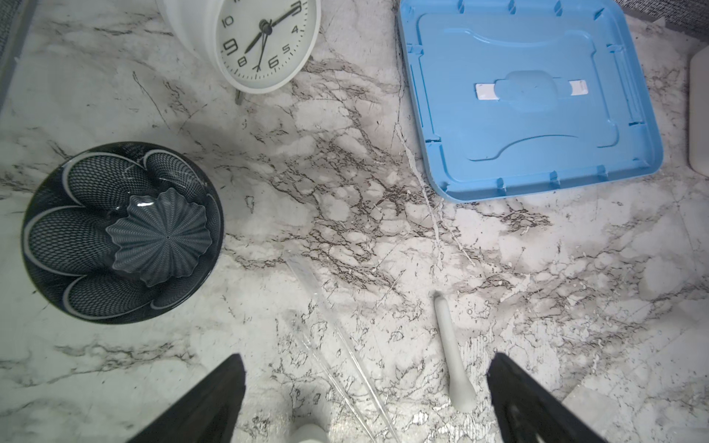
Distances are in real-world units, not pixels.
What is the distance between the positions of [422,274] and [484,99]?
0.209 m

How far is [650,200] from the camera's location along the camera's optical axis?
0.331 metres

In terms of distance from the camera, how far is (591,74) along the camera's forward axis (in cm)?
33.2

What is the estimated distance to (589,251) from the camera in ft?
0.991

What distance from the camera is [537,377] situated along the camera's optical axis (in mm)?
268

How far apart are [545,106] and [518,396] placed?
0.354 meters

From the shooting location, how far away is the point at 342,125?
26.4 cm

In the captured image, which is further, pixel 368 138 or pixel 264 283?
pixel 368 138

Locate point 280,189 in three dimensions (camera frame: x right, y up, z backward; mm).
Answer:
(-83, 35, -243)

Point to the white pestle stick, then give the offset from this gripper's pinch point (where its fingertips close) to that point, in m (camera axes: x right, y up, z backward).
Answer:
(451, 353), offset (0.085, -0.064, -0.149)

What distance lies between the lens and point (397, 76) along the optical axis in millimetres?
284

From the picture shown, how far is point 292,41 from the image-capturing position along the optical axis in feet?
0.744

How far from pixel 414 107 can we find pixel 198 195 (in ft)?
0.731

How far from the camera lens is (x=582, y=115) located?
32.0 centimetres

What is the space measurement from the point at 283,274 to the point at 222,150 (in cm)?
12.7

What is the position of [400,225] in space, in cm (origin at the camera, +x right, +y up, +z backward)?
(3.8, 0.3, -26.1)

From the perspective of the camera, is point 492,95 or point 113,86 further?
point 492,95

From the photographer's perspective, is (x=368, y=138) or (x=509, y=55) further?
(x=509, y=55)
